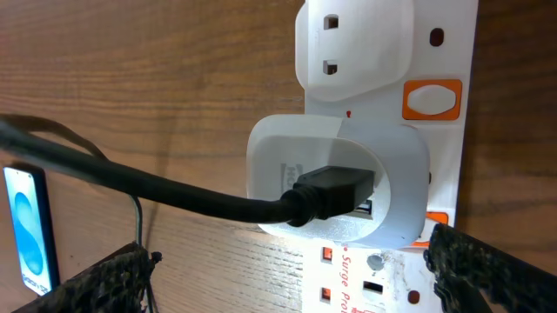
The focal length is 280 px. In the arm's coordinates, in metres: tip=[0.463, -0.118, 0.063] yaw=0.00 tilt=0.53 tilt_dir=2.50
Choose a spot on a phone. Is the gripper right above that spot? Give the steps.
Phone: at (26, 182)
Going straight down, the gripper lands at: (293, 240)
Error right in the image ≈ -0.338 m
Error up in the image ≈ -0.021 m, after correcting for the viewing angle (in raw pixels, the point is above the landing spot)
Image right, in the arm's axes = (cos(yaw), sin(yaw)) = (cos(0.00), sin(0.00)) = (1.000, 0.000)
Image up, in the arm's axes = (-sin(yaw), cos(yaw)) = (0.000, 1.000)
Move = error right × image right + error up × image up = -0.338 × (1.000, 0.000) + (-0.021) × (0.000, 1.000) = (-0.338, -0.021) m
Goal = tip + move = (0.463, -0.118) + (-0.338, -0.021) = (0.125, -0.139) m
Distance to move = √((-0.338)² + (-0.021)²) = 0.339 m
Lined up (within 0.02 m)? 0.339 ≥ 0.02, so no
